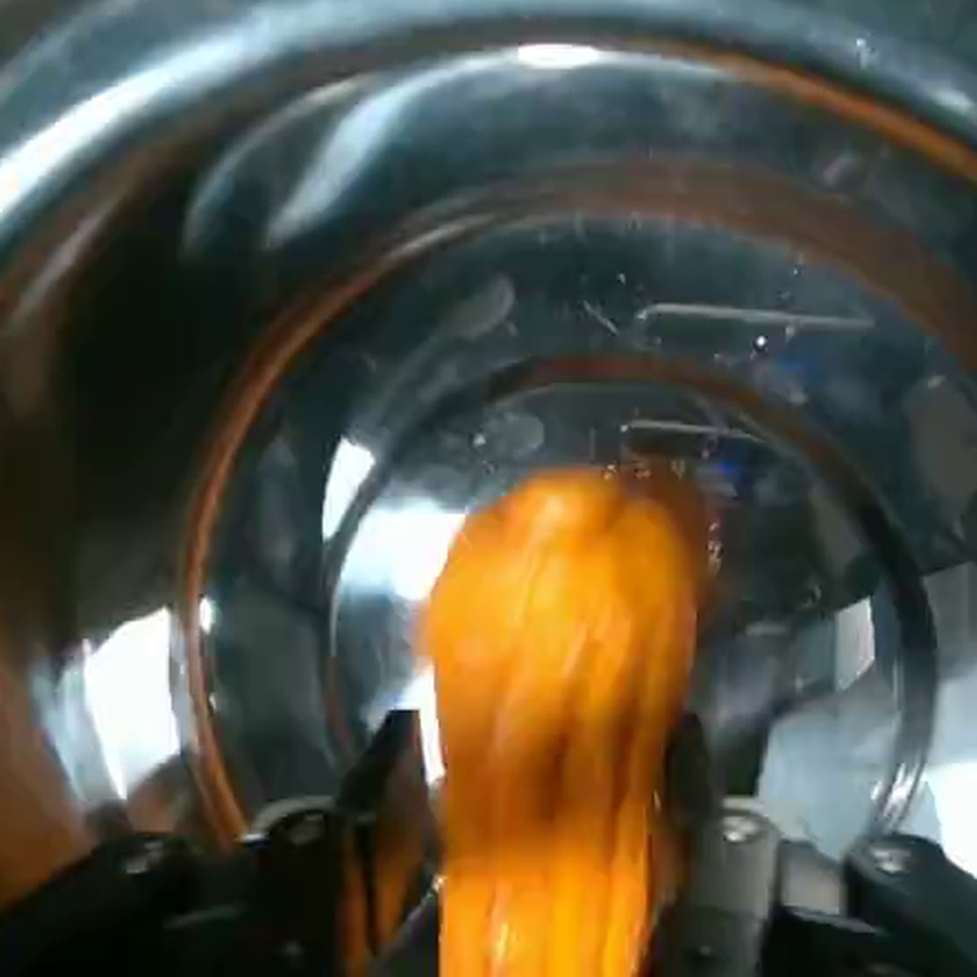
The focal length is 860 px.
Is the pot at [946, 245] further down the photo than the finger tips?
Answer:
No.
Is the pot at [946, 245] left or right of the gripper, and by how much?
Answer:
80 millimeters to the right.
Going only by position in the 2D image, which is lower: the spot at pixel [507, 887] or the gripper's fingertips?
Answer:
The spot at pixel [507, 887].
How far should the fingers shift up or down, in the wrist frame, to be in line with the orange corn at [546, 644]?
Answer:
28 millimeters up.
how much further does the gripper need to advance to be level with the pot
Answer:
29 millimeters.
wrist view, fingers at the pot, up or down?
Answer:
Up.
